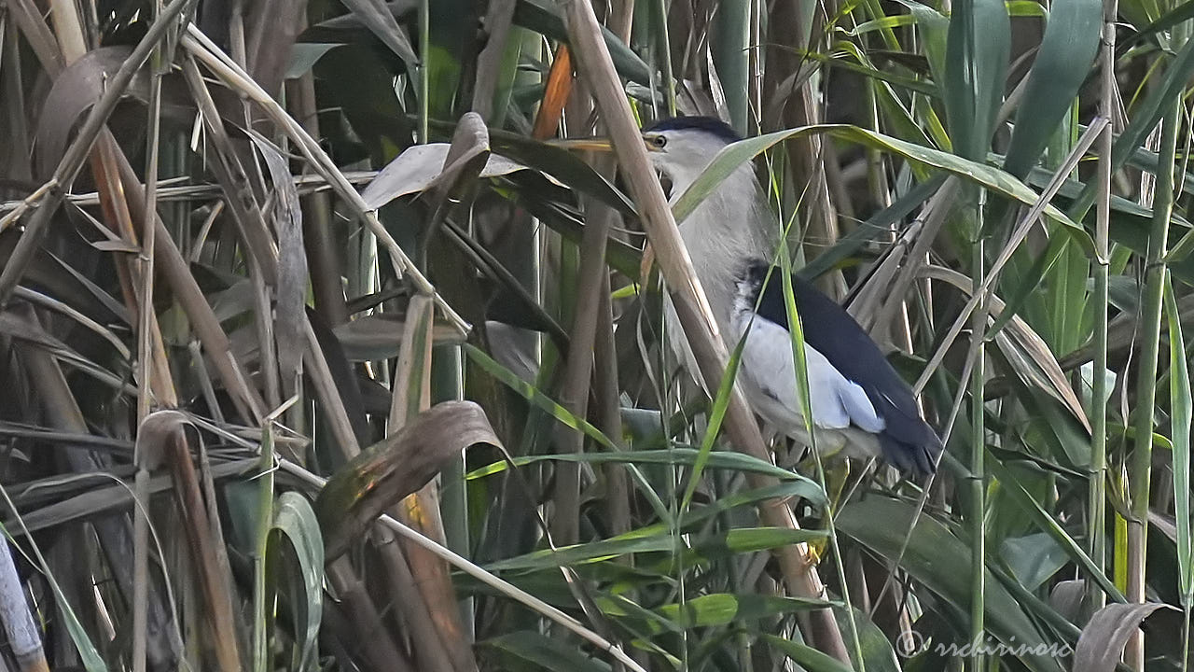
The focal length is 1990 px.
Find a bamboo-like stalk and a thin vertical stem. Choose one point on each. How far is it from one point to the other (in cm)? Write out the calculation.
Bamboo-like stalk: pixel (580, 354), depth ≈ 99.1 cm
Thin vertical stem: pixel (977, 446), depth ≈ 94.1 cm
Difference in the image plane ≈ 19.3 cm
Depth difference = 99.1 - 94.1 = 5.0 cm
Distance = sqrt(difference in the image plane^2 + depth difference^2) = sqrt(19.3^2 + 5.0^2) = 19.9 cm
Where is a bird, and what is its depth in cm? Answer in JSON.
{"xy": [761, 314], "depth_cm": 115.7}
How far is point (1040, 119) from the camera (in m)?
0.91
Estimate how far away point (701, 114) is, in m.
1.09
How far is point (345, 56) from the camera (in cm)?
100.7
